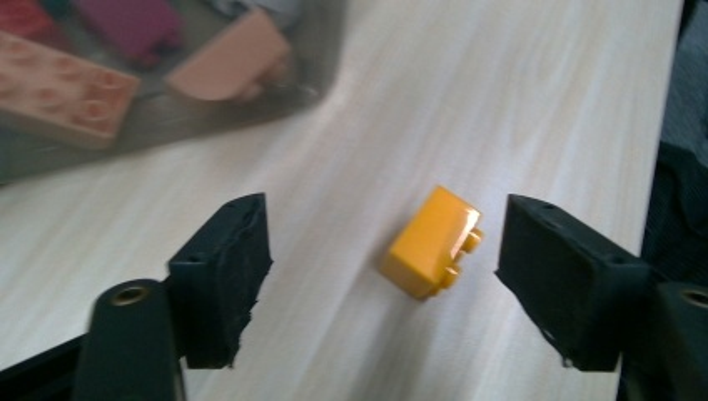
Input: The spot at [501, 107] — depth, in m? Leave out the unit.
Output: 0.187
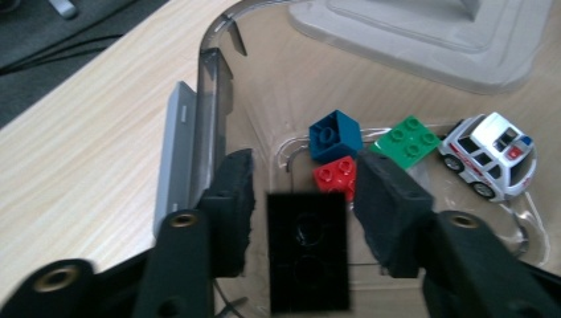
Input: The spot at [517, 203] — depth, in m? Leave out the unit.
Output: 0.219
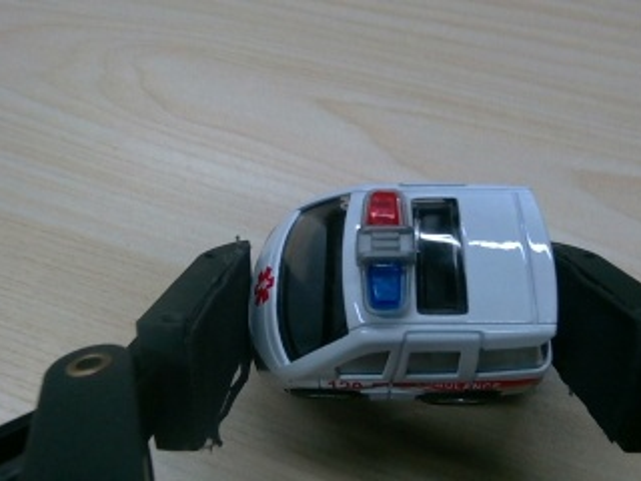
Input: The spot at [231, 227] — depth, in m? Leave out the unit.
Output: 0.132
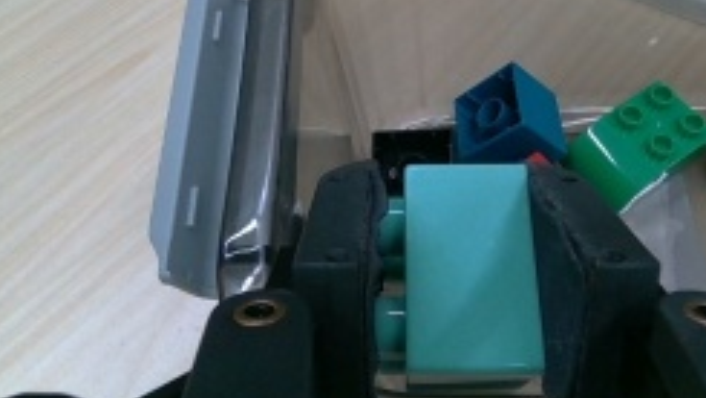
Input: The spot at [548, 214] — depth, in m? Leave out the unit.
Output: 0.089
